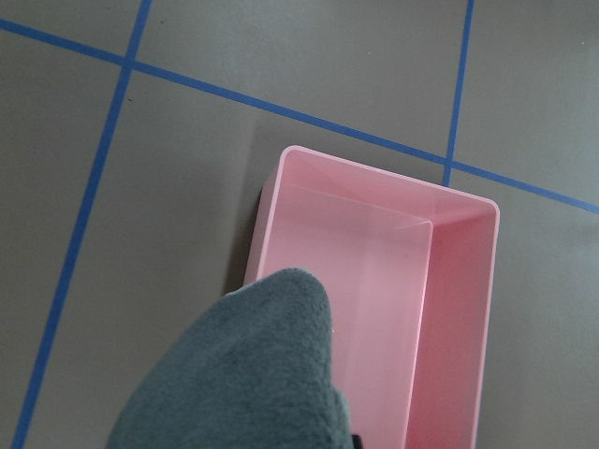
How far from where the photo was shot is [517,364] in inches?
22.54

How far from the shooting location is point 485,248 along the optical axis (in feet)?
1.52

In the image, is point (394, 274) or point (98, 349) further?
point (394, 274)

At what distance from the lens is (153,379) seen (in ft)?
0.58

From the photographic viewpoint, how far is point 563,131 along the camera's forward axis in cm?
64.2

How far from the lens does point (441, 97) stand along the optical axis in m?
0.58

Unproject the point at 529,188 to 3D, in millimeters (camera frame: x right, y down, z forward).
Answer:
(323, -49, 610)

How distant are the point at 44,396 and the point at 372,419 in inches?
13.42

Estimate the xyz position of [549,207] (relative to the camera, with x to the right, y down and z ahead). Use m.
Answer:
(0.356, -0.023, 0.618)

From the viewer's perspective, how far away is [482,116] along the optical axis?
0.60 metres

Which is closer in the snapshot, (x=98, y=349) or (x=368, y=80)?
(x=98, y=349)

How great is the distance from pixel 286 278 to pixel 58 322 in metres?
0.32

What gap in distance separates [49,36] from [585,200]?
72.4cm

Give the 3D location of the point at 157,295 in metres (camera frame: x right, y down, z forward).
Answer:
(-0.146, 0.074, 0.442)

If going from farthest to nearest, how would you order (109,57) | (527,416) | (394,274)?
1. (527,416)
2. (394,274)
3. (109,57)

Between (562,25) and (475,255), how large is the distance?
0.45 metres

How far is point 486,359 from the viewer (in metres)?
0.56

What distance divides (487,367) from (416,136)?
1.023 ft

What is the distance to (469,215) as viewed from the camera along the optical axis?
1.617ft

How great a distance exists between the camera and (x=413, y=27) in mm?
576

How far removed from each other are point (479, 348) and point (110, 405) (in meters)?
0.37

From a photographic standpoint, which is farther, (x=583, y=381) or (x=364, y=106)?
(x=583, y=381)

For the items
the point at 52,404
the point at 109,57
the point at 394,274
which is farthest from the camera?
the point at 394,274
